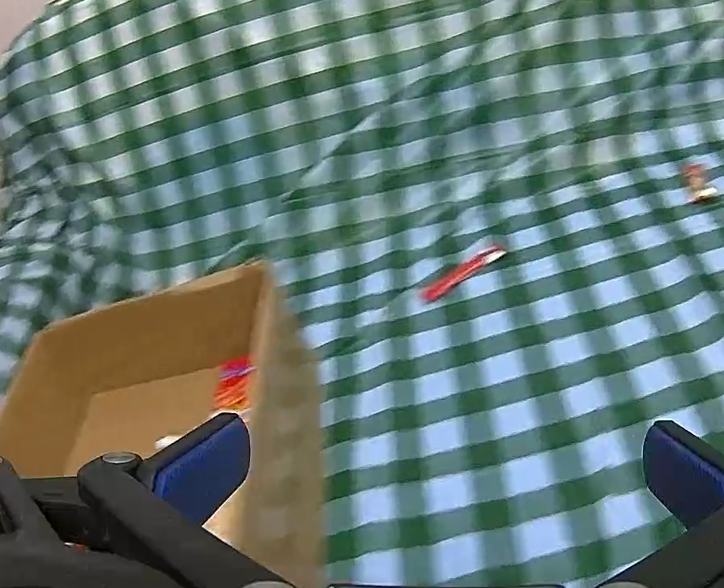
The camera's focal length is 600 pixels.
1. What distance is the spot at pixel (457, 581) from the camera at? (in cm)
38 centimeters.
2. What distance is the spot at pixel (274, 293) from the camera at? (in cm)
52 centimeters.
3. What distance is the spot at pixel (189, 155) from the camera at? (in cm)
79 centimeters.
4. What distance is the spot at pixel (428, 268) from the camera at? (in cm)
66 centimeters.
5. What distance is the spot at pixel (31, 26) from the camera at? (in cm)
75 centimeters.
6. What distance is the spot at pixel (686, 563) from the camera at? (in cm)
6 centimeters.
